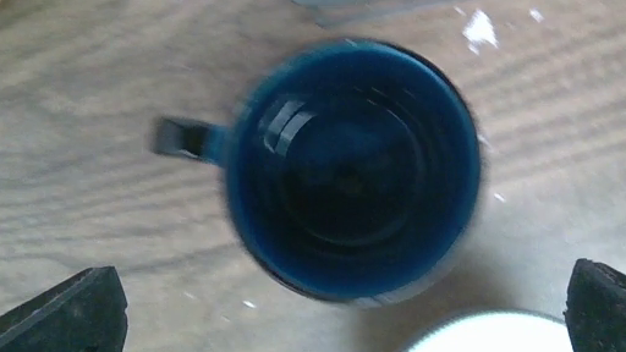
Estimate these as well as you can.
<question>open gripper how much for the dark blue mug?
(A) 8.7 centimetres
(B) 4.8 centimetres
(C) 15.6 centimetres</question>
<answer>(A)</answer>
